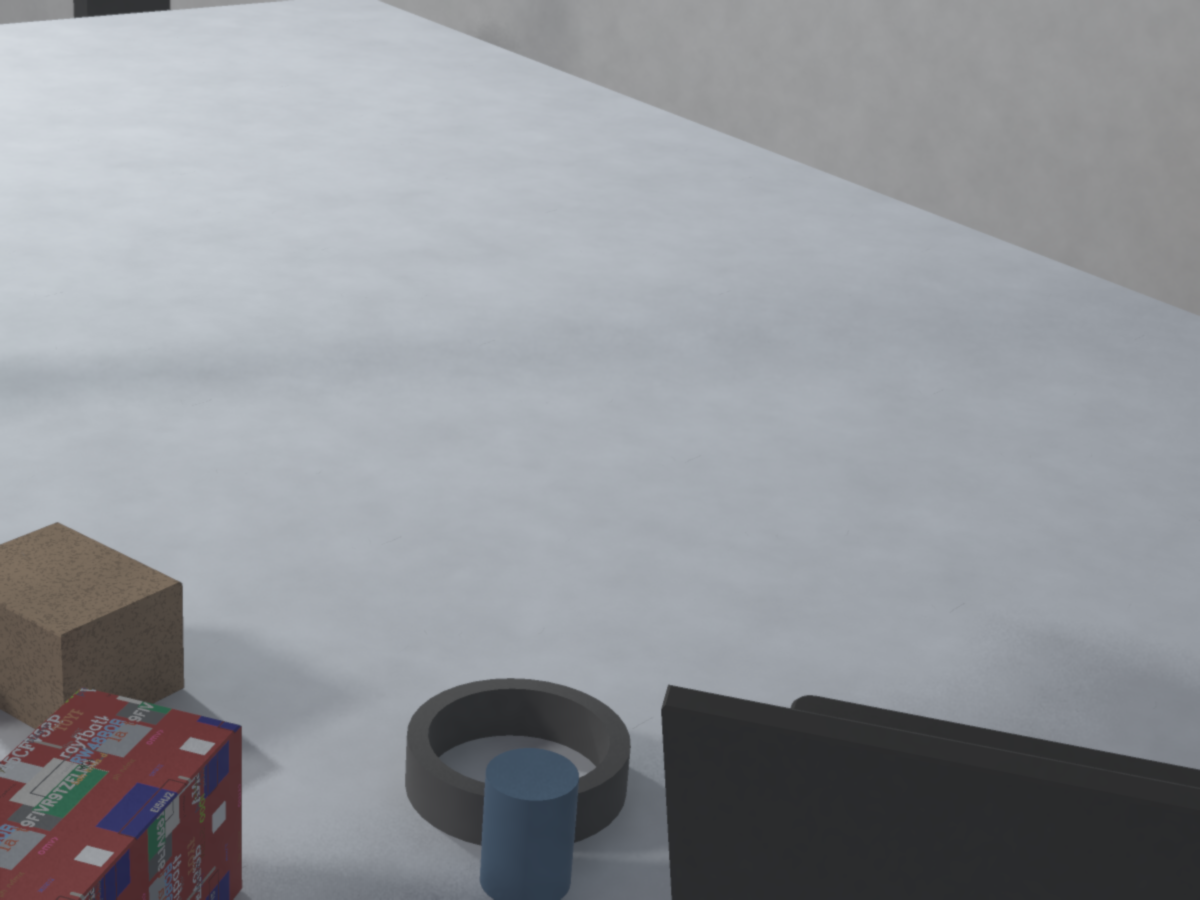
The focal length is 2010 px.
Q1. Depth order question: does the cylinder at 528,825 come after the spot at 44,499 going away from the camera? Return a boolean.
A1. false

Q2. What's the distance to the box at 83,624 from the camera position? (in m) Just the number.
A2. 0.836

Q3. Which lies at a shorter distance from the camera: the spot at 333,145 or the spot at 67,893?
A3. spot at 67,893

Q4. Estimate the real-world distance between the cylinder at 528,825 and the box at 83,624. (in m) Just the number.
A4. 0.216

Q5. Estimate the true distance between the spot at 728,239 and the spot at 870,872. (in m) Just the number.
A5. 1.017

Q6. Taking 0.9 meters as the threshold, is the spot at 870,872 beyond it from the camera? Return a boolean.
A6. false

